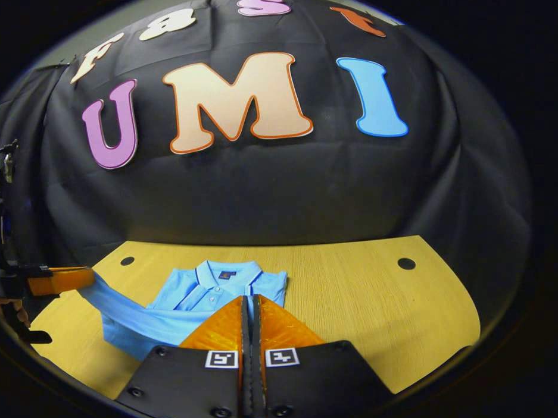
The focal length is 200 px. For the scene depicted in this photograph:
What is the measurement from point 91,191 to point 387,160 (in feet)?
3.030

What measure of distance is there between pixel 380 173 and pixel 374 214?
0.460ft

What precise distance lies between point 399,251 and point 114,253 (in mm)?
984

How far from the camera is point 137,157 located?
0.405 meters

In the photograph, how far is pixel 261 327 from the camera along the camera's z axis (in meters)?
0.090

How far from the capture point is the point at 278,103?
0.396 m

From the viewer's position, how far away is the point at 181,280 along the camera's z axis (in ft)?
1.310

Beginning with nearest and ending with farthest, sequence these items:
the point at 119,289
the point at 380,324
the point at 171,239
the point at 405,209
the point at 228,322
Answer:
1. the point at 228,322
2. the point at 380,324
3. the point at 119,289
4. the point at 405,209
5. the point at 171,239

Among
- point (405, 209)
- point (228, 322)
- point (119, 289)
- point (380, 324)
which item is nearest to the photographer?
point (228, 322)

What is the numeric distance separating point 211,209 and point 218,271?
0.195 metres

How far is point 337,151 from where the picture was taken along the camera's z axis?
1.461 feet

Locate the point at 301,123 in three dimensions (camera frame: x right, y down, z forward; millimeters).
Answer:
(62, -234, 419)

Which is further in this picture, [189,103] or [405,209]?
[405,209]

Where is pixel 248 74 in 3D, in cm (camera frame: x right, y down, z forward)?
(-5.8, -38.5, 35.9)

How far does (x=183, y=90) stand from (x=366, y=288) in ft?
2.310

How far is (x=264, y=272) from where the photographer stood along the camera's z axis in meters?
0.452

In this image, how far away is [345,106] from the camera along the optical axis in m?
0.402

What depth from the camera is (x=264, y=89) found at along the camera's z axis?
379 millimetres

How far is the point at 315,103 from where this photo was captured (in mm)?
401

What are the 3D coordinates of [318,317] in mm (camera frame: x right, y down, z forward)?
(87, 234, 308)

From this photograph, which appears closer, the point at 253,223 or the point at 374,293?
the point at 374,293

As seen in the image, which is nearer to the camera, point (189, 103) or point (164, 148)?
point (189, 103)
